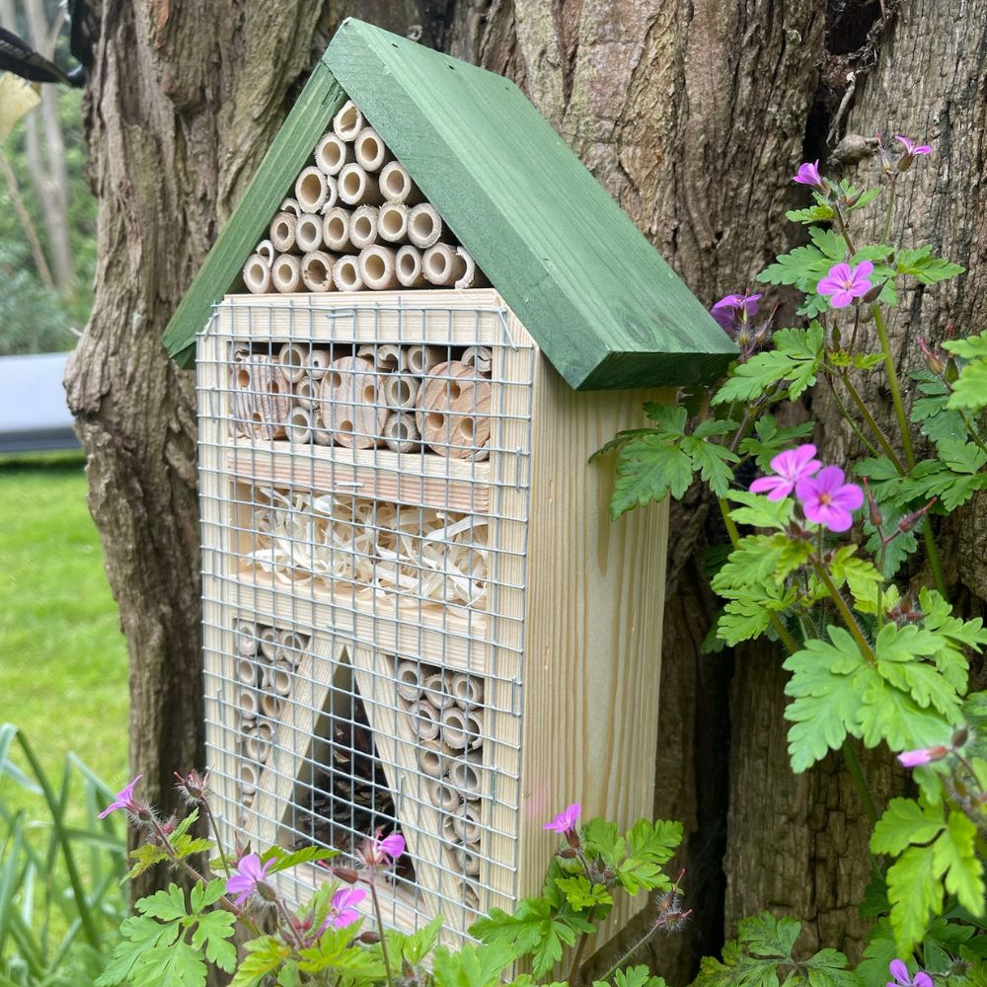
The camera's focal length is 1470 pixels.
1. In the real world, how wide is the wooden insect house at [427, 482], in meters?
0.147 meters
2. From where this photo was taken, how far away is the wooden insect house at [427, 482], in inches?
18.1 inches
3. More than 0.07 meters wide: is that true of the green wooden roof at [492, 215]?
yes
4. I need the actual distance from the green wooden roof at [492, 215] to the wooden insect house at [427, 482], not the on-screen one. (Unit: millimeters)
85 millimeters
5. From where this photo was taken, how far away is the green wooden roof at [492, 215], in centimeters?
43.5 centimeters
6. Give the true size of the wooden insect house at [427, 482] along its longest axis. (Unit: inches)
11.2 inches
